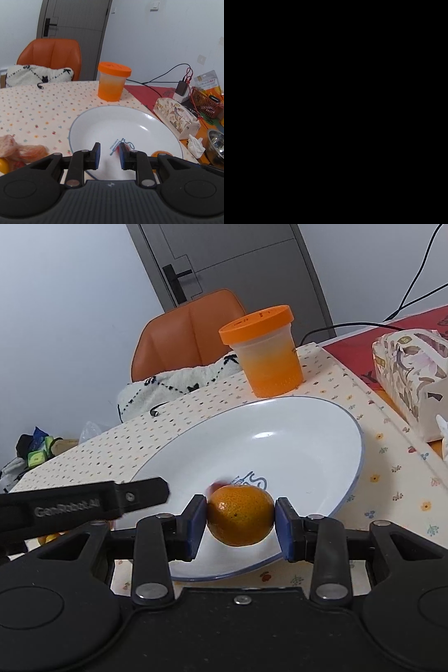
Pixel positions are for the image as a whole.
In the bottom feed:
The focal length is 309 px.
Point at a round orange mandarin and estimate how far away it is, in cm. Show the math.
Location: (240, 515)
Edges: (240, 484), (240, 546)
Size in pixels = 546 − 484 = 62 px
True size ≈ 2.8 cm
Distance from the camera = focal length × true size ÷ size in pixels = 309 × 2.8 ÷ 62 = 14.0 cm
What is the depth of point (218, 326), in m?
0.92
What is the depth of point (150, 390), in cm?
92.4
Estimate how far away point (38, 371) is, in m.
1.64
